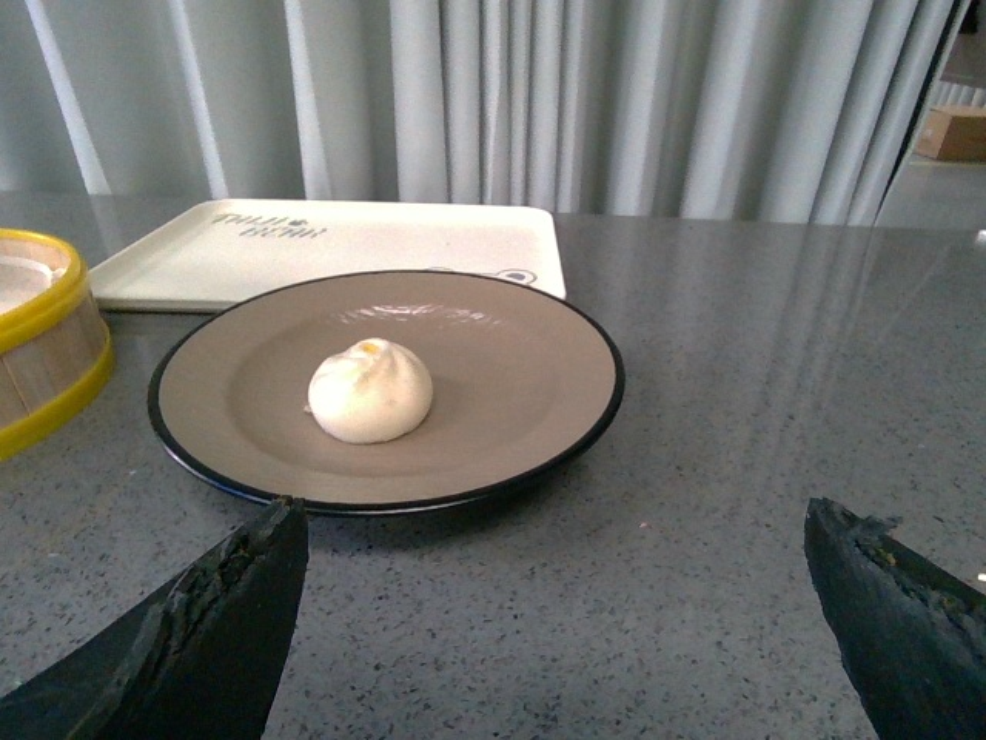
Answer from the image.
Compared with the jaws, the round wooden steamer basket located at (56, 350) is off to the left.
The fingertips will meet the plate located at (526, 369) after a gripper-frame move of 0.9 cm right, 9.6 cm down and 22.0 cm forward.
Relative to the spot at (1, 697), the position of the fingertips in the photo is higher.
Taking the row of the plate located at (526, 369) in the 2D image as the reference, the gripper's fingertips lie below it.
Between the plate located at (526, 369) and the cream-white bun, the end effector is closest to the cream-white bun.
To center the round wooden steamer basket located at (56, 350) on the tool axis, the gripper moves 24.5 cm left and 8.2 cm down.
